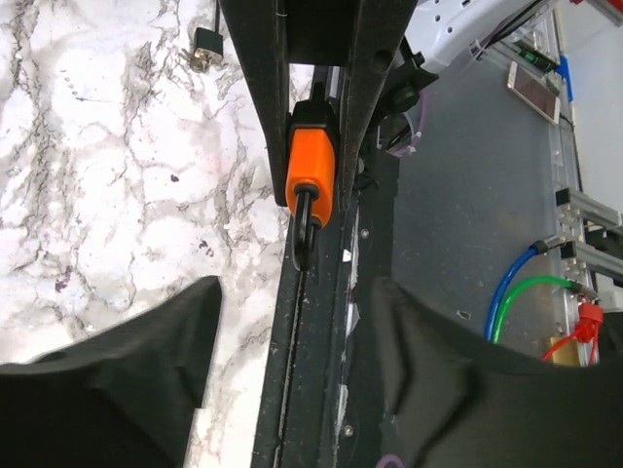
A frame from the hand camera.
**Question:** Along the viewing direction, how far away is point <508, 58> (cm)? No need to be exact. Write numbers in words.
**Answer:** eighty centimetres

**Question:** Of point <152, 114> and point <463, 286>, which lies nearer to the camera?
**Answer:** point <152, 114>

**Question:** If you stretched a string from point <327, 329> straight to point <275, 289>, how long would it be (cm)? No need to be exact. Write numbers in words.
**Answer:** eight centimetres

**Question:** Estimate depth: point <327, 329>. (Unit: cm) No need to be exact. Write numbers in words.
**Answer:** forty-six centimetres

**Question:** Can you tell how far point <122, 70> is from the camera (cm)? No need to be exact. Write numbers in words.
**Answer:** forty-two centimetres

